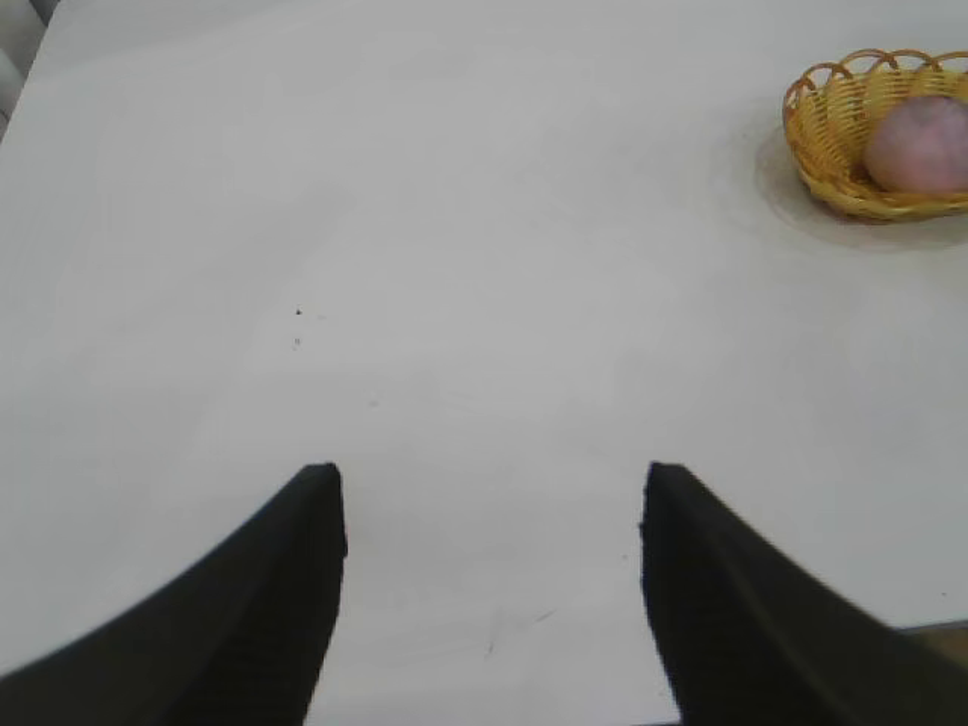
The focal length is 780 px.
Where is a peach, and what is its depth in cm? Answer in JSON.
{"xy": [917, 148], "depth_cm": 43.2}
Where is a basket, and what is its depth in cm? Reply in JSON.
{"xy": [829, 127], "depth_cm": 47.5}
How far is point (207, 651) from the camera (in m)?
0.071
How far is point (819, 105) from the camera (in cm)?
47.6
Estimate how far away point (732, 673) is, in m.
0.086
